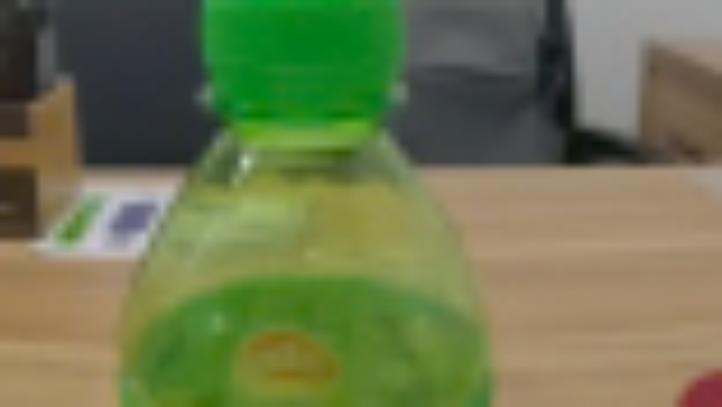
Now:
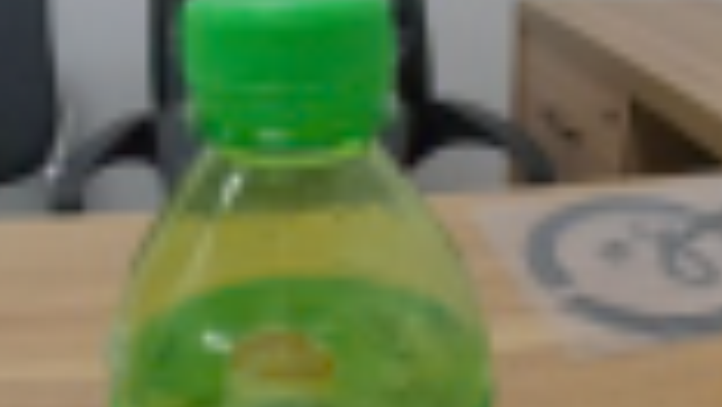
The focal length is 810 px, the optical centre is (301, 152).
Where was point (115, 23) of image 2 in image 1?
hidden
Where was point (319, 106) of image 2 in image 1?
moved
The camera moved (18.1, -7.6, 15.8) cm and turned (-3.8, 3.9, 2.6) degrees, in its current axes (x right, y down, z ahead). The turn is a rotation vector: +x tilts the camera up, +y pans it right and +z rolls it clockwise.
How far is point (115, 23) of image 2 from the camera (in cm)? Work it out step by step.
Match in image 1: hidden, so can't triangulate
Depth by eye ≈ 156.0 cm
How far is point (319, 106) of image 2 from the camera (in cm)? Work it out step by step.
Match in image 1: it moved, so can't triangulate
Depth by eye ≈ 10.3 cm
